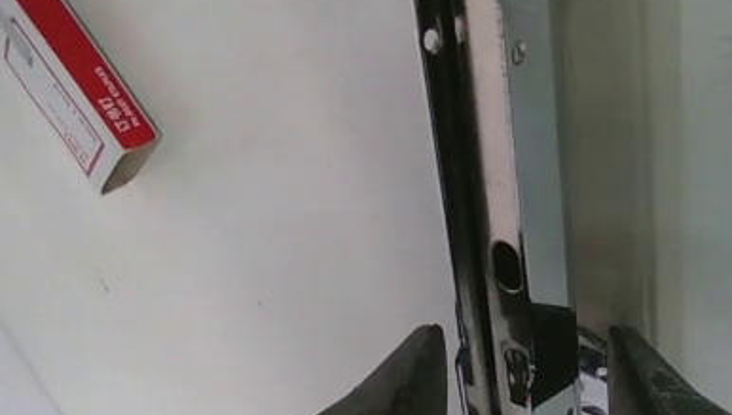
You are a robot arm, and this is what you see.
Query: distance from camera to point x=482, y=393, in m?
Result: 0.136 meters
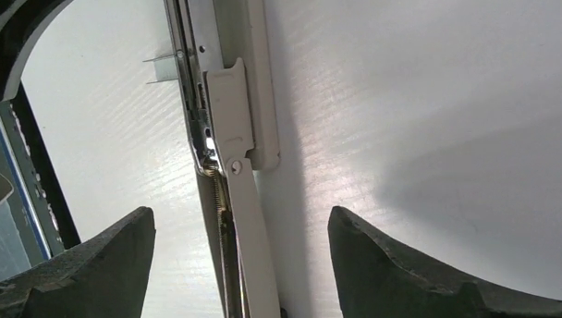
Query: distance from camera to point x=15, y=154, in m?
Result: 0.395 meters
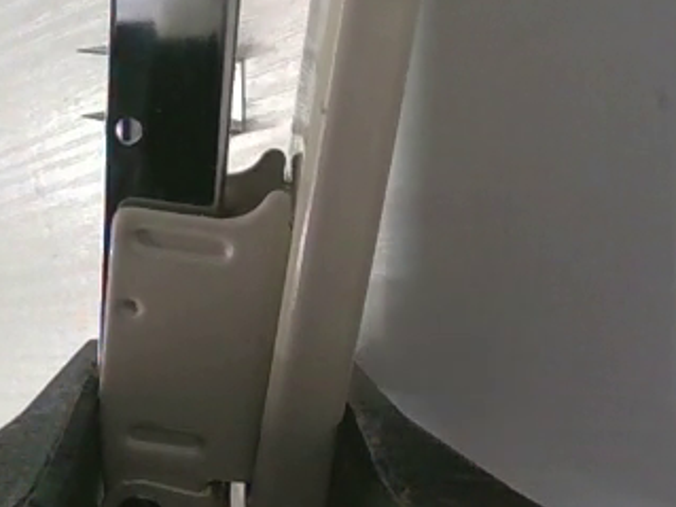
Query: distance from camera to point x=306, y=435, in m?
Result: 0.111 meters
